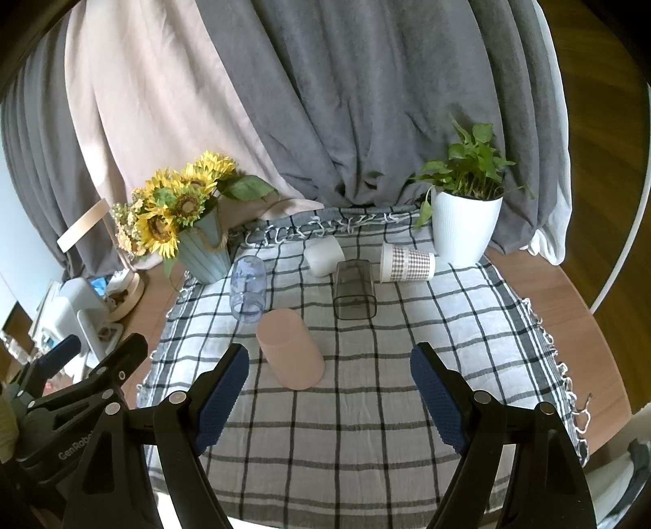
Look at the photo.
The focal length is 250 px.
Given the point at (x=273, y=182) and the point at (x=158, y=376), return the one closer to the camera.
the point at (x=158, y=376)
is the camera less than 800 millimeters away from the point at (x=264, y=150)
yep
Is the point at (x=439, y=400) at a shallower depth than the point at (x=510, y=212)?
yep
Camera-to-point at (x=359, y=262) range?
444 millimeters
